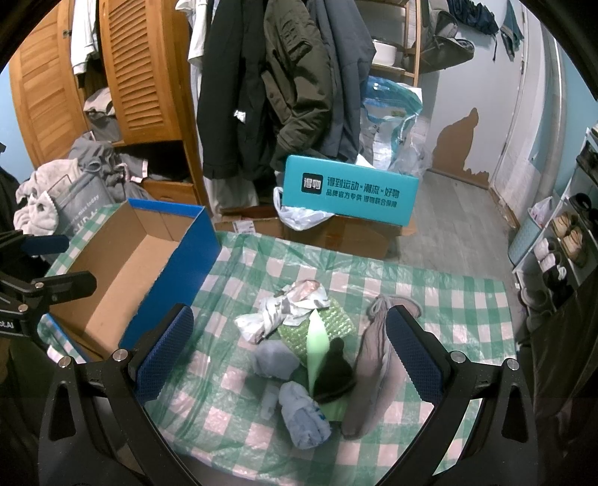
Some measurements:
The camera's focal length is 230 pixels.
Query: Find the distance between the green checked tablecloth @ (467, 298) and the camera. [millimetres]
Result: 335mm.
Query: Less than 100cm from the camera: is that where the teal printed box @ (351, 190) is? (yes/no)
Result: Yes.
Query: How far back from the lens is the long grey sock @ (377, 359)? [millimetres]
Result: 249mm.
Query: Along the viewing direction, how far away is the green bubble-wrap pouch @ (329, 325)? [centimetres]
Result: 33.0cm.
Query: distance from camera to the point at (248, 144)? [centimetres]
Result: 61.1cm.
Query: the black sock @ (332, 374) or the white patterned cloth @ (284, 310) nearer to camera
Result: The black sock.
